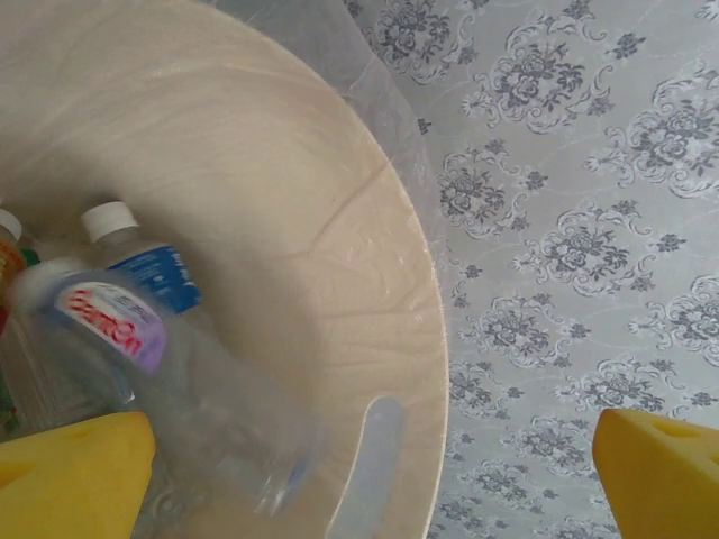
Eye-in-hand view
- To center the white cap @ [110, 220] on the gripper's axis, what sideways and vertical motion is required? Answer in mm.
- 175 mm to the left and 25 mm down
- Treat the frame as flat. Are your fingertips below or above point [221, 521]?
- above
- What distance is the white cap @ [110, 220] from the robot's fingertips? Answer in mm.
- about 275 mm
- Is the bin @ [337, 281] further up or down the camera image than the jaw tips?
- up
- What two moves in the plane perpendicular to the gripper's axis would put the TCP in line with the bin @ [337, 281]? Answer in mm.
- 21 mm to the left and 57 mm down
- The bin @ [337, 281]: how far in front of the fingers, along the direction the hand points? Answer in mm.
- about 184 mm
